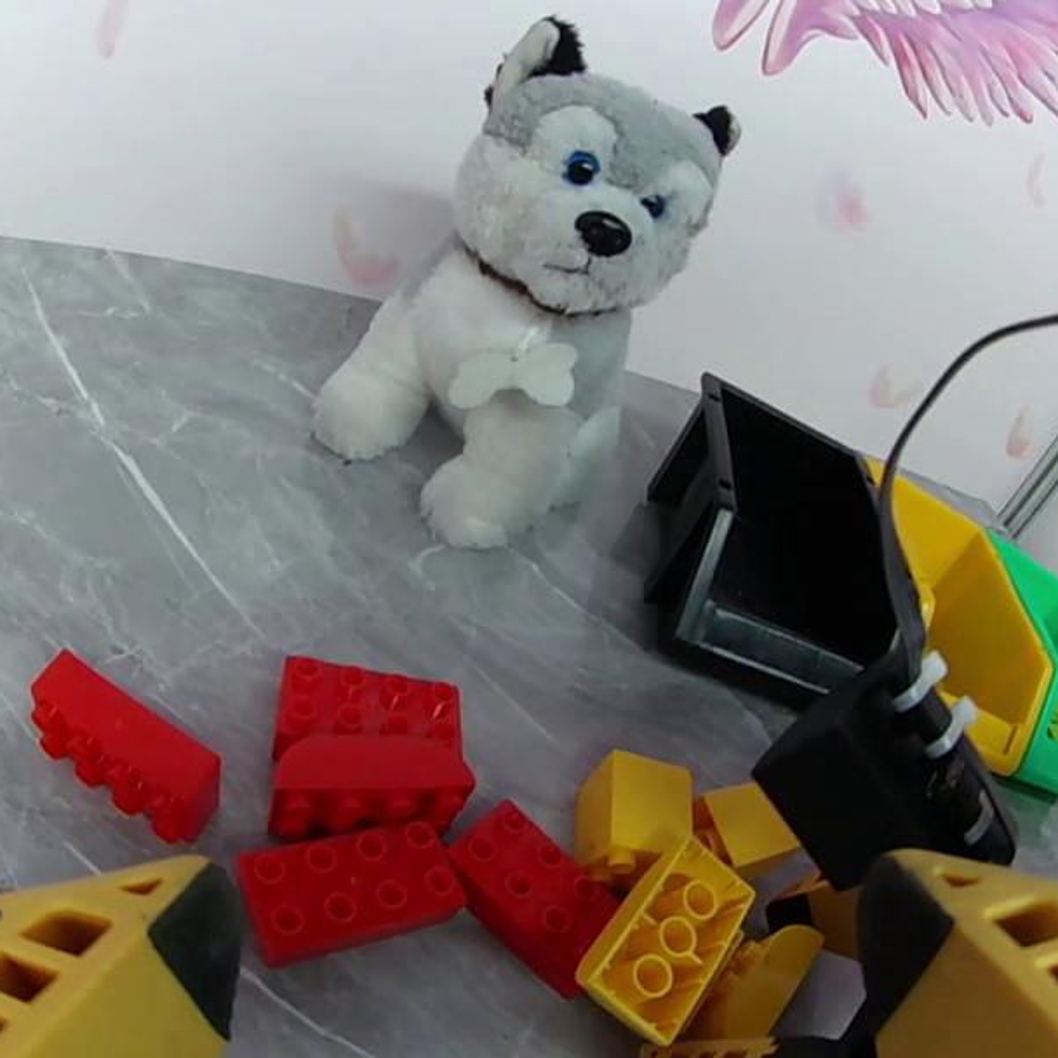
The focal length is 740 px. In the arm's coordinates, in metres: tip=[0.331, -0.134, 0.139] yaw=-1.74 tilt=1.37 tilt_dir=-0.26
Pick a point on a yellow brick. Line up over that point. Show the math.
Yellow brick: at (740, 823)
Going straight down, the gripper lands at: (377, 1041)
Gap right in the image ≈ 0.116 m
Gap up in the image ≈ 0.085 m
Image right, in the arm's axes = (cos(yaw), sin(yaw)) = (cos(-1.74), sin(-1.74)) = (-0.168, -0.986)
Image up, in the arm's axes = (-sin(yaw), cos(yaw)) = (0.986, -0.168)
Move = gap right × image right + gap up × image up = 0.116 × (-0.168, -0.986) + 0.085 × (0.986, -0.168) = (0.064, -0.129) m
Target = tip + move = (0.331, -0.134) + (0.064, -0.129) = (0.395, -0.263) m
Distance to move = √(0.064² + (-0.129)²) = 0.144 m
Already lined up (within 0.02 m)? 0.144 ≥ 0.02, so no
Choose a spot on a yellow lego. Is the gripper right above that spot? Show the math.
Yellow lego: at (658, 956)
Going straight down, the gripper lands at: (377, 1041)
Gap right in the image ≈ 0.070 m
Gap up in the image ≈ 0.027 m
Image right, in the arm's axes = (cos(yaw), sin(yaw)) = (cos(-1.74), sin(-1.74)) = (-0.168, -0.986)
Image up, in the arm's axes = (-sin(yaw), cos(yaw)) = (0.986, -0.168)
Move = gap right × image right + gap up × image up = 0.070 × (-0.168, -0.986) + 0.027 × (0.986, -0.168) = (0.015, -0.074) m
Target = tip + move = (0.331, -0.134) + (0.015, -0.074) = (0.346, -0.208) m
Distance to move = √(0.015² + (-0.074)²) = 0.076 m
Lined up (within 0.02 m)? 0.076 ≥ 0.02, so no
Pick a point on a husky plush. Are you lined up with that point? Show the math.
Husky plush: at (585, 178)
Going straight down, the gripper lands at: (377, 1041)
Gap right in the image ≈ -0.004 m
Gap up in the image ≈ 0.248 m
Image right, in the arm's axes = (cos(yaw), sin(yaw)) = (cos(-1.74), sin(-1.74)) = (-0.168, -0.986)
Image up, in the arm's axes = (-sin(yaw), cos(yaw)) = (0.986, -0.168)
Move = gap right × image right + gap up × image up = -0.004 × (-0.168, -0.986) + 0.248 × (0.986, -0.168) = (0.245, -0.038) m
Target = tip + move = (0.331, -0.134) + (0.245, -0.038) = (0.576, -0.172) m
Distance to move = √(0.245² + (-0.038)²) = 0.248 m
Lined up (within 0.02 m)? 0.248 ≥ 0.02, so no
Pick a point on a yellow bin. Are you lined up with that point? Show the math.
Yellow bin: at (987, 641)
Going straight down, the gripper lands at: (377, 1041)
Gap right in the image ≈ 0.337 m
Gap up in the image ≈ 0.229 m
Image right, in the arm's axes = (cos(yaw), sin(yaw)) = (cos(-1.74), sin(-1.74)) = (-0.168, -0.986)
Image up, in the arm's axes = (-sin(yaw), cos(yaw)) = (0.986, -0.168)
Move = gap right × image right + gap up × image up = 0.337 × (-0.168, -0.986) + 0.229 × (0.986, -0.168) = (0.169, -0.371) m
Target = tip + move = (0.331, -0.134) + (0.169, -0.371) = (0.500, -0.505) m
Distance to move = √(0.169² + (-0.371)²) = 0.408 m
Lined up (within 0.02 m)? 0.408 ≥ 0.02, so no
